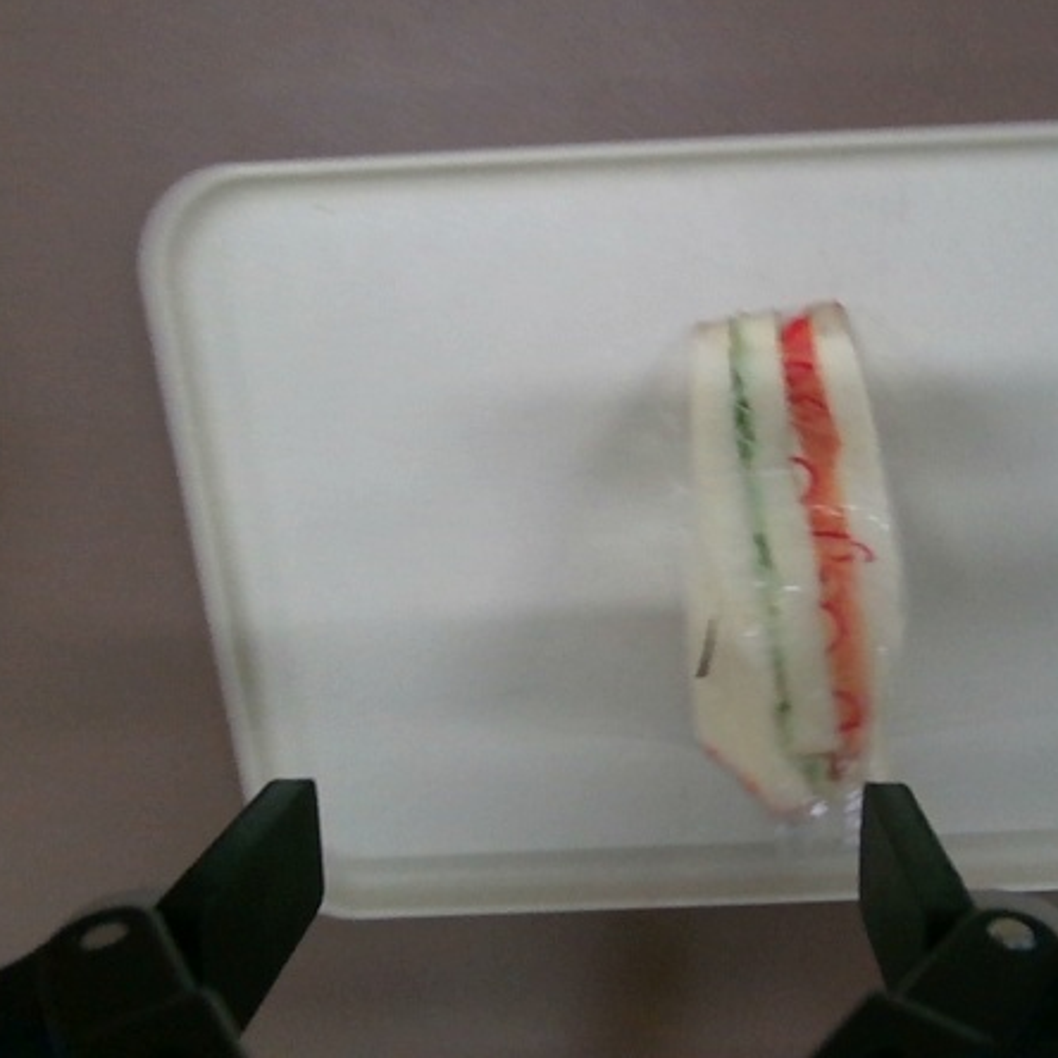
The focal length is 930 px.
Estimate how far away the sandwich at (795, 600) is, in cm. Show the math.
Actual size ~ 14.0 cm
Edge pixels: (795, 313), (795, 816)
Size in the image = 816 - 313 = 503 px
Depth = focal length * actual size / size in the image = 930 * 14.0 / 503 = 25.9 cm
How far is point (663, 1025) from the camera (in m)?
0.373
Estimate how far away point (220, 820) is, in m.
0.347
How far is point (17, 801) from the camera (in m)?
0.345
